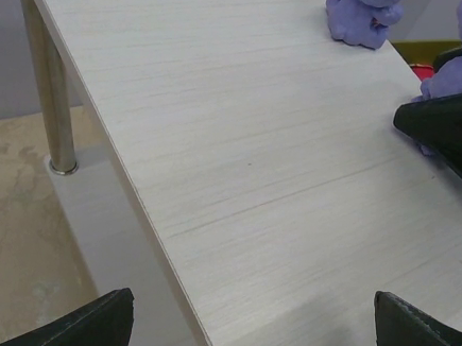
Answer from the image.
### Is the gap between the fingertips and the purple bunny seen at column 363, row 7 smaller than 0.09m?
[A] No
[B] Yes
A

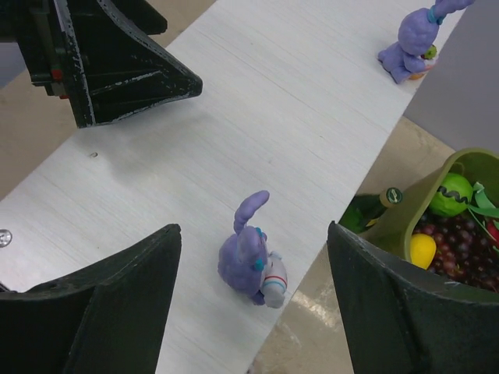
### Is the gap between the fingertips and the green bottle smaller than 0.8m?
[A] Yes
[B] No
A

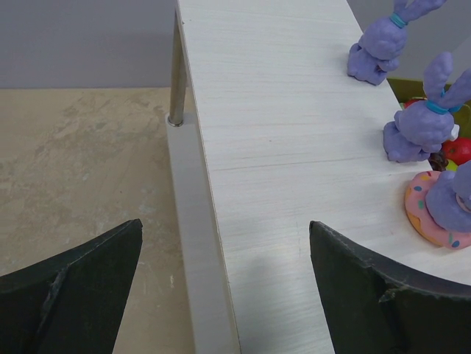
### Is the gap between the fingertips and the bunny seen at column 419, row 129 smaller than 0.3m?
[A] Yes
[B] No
A

